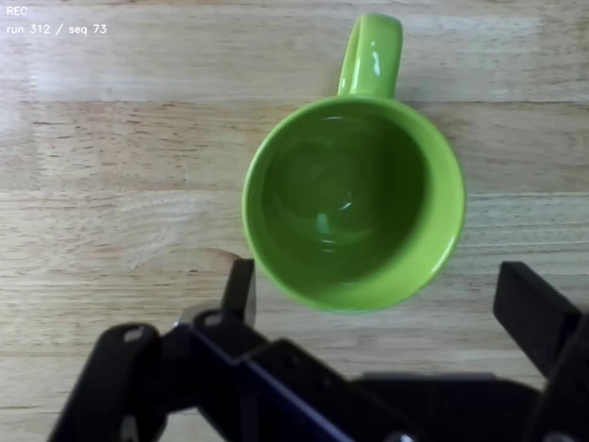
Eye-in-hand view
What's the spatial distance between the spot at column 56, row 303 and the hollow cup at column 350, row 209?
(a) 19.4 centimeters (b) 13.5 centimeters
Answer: a
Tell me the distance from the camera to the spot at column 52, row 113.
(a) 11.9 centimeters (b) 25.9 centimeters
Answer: b
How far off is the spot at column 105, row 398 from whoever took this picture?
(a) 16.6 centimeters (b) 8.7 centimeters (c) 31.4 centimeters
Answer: b
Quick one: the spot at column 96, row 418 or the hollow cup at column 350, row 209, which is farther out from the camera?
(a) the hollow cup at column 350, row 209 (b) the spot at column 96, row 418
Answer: a
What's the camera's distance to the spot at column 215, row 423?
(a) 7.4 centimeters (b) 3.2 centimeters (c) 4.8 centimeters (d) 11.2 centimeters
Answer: d
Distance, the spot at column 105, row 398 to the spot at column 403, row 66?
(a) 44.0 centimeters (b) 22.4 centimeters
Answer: b
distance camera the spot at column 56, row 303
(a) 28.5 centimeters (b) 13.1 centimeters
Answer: a
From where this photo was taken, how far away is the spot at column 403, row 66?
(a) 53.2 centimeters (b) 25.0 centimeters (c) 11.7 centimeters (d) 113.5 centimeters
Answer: b
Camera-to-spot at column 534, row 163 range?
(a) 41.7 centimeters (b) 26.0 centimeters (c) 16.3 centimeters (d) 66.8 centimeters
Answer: b
